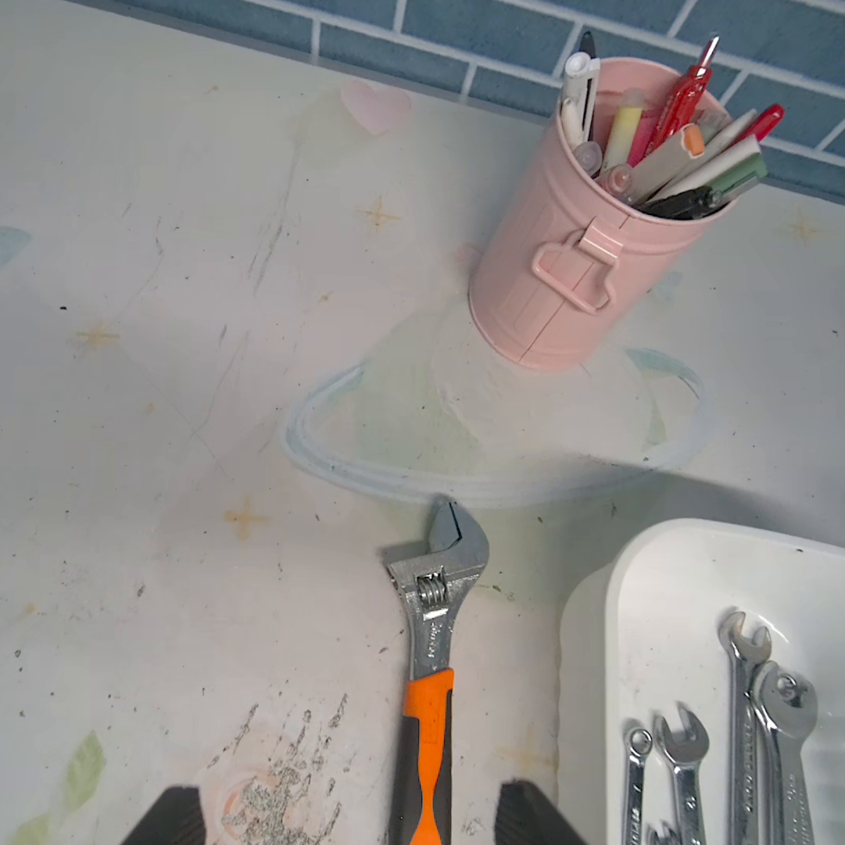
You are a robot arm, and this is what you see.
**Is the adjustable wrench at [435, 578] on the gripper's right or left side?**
Right

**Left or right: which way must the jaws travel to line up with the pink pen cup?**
Right

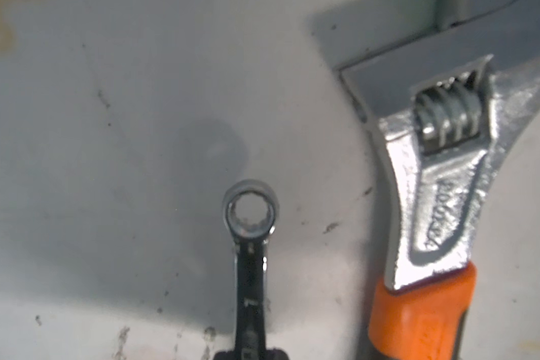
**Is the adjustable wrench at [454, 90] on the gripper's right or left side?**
Right

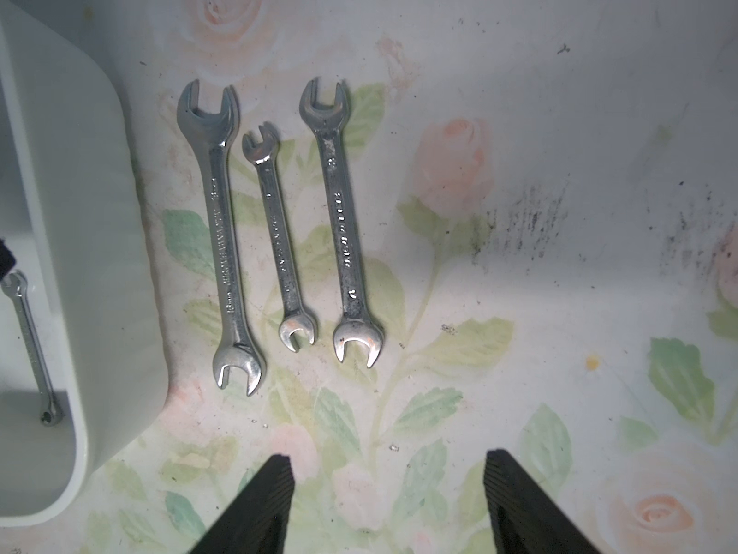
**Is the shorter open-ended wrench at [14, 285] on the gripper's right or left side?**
Left

